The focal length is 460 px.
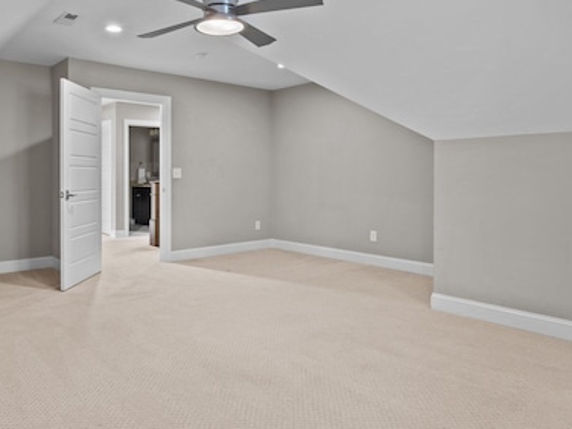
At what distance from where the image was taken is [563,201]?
341cm

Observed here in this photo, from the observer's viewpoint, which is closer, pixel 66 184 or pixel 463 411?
pixel 463 411

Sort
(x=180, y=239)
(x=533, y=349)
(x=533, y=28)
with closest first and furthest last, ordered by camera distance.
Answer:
(x=533, y=28) < (x=533, y=349) < (x=180, y=239)

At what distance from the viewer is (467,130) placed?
12.1ft

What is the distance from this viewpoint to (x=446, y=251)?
3.95 metres

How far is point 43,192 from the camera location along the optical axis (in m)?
4.88

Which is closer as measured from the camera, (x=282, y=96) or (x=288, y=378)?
(x=288, y=378)

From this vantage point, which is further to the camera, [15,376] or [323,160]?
[323,160]

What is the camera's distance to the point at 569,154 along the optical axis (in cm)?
338

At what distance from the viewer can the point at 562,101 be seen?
309 cm

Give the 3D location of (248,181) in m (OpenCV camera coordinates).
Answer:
(-0.55, -0.47, 6.48)

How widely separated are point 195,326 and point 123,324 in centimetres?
51

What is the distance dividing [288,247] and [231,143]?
1647mm

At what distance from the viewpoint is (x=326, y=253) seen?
6.17 meters

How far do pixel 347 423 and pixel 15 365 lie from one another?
179cm

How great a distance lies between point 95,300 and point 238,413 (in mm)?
2140

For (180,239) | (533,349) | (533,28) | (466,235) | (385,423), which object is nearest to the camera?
(385,423)

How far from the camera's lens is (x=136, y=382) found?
239cm

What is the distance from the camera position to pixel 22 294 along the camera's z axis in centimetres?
384

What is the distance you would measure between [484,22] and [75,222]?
140 inches

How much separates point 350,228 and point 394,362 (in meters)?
3.16

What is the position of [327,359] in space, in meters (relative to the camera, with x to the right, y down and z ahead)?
(0.22, 0.84, 2.87)

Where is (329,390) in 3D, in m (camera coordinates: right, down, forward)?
(0.20, 0.88, 2.47)
